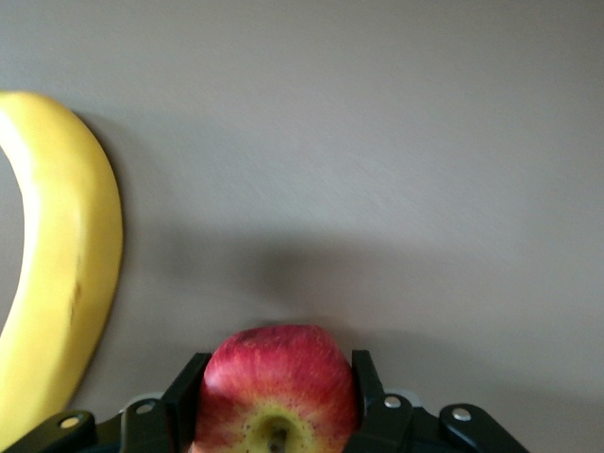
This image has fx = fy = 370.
Tell me how far into the scene the banana at pixel (58, 282) sits, measured from the camera. I need it in centimeters. Round it. Format: JSON

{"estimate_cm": 16}

What distance is the spot at pixel (279, 185) from the camera at, in centimeters? Round it. Format: JSON

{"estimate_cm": 20}

How far off is the apple at pixel (275, 387) from whoever took this picture, in centimeters? Round it. Format: JSON

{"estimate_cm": 12}

Checking: how far is the spot at pixel (51, 181) from my camera right now, in centimeters? Round it. Format: JSON

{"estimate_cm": 17}

What's the distance from my viewpoint to the spot at pixel (352, 252), in centimeters? Round it. Format: JSON

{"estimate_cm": 20}

Along the viewing direction, how far away is the spot at pixel (184, 256), in centimeters? Round it. Format: JSON

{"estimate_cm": 20}

